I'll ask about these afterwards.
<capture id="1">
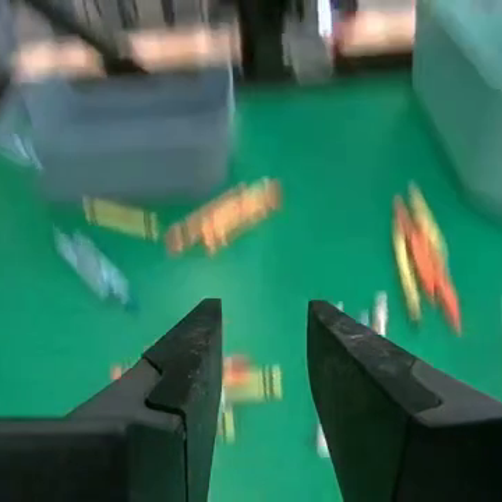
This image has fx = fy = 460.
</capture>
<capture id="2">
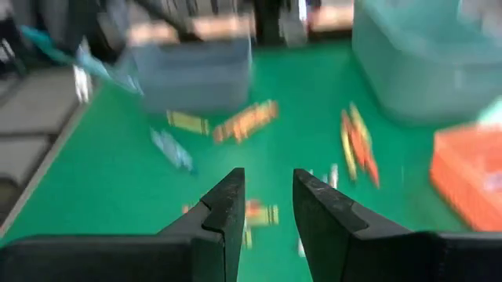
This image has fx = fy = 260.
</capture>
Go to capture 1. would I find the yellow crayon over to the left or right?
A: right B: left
A
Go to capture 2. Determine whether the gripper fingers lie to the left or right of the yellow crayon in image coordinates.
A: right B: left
B
